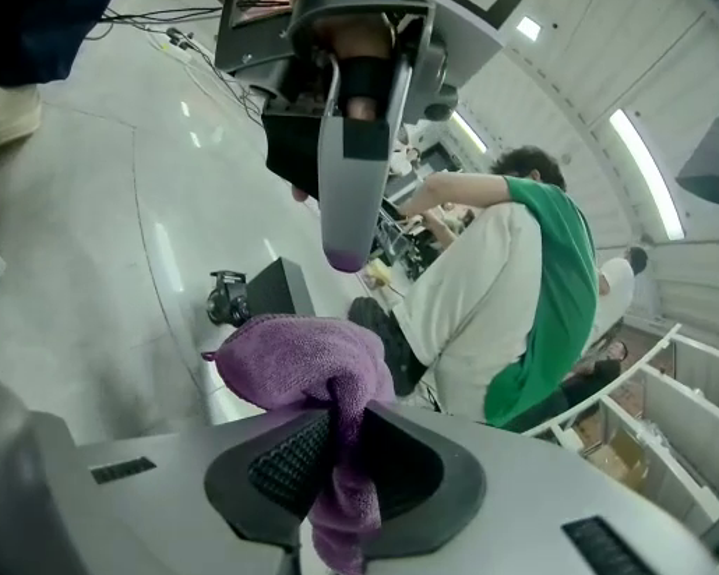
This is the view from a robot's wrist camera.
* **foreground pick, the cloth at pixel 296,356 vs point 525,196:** The cloth at pixel 296,356
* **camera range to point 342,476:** 0.086 m
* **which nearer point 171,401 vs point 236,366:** Point 236,366
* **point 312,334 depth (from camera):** 0.095 m
